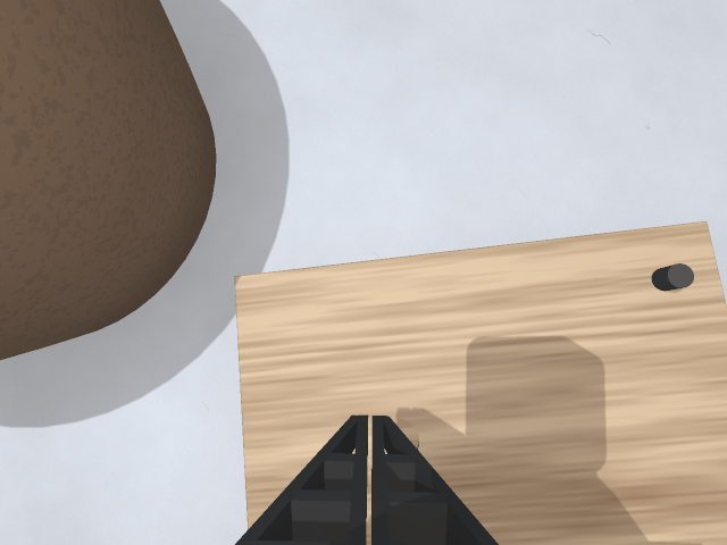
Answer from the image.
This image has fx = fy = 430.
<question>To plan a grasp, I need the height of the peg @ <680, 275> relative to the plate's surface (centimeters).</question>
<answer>1.0</answer>
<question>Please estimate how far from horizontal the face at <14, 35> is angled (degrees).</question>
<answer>87</answer>
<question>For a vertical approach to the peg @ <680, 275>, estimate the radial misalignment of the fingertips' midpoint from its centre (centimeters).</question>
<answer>11.6</answer>
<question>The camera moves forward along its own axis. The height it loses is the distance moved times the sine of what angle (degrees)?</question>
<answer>80</answer>
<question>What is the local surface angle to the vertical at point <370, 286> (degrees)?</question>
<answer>90</answer>
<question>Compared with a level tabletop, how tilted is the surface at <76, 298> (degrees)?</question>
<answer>80</answer>
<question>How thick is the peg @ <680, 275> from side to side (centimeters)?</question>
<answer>0.9</answer>
